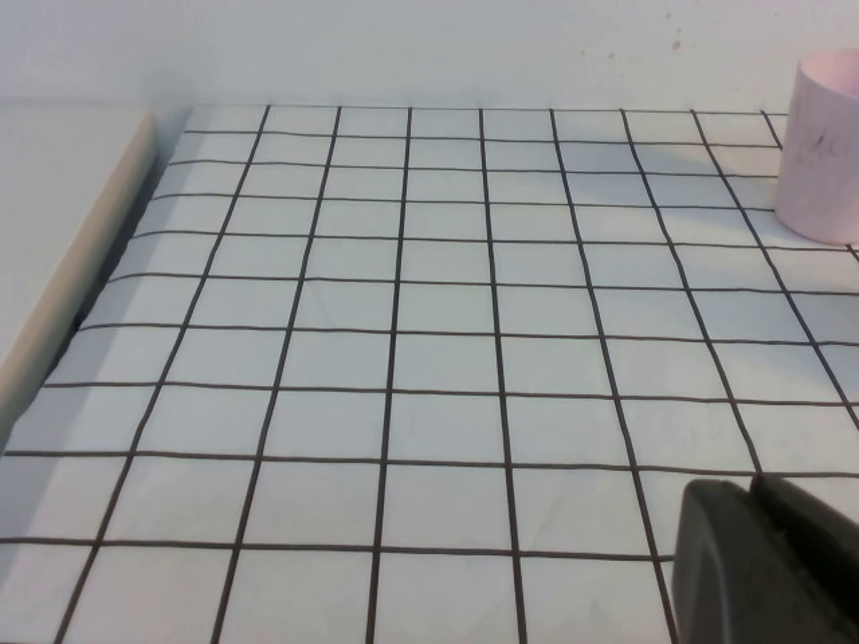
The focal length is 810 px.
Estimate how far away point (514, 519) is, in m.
0.311
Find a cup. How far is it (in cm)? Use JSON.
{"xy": [822, 149], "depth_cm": 43.1}
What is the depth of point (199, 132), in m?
0.560
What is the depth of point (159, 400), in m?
0.357
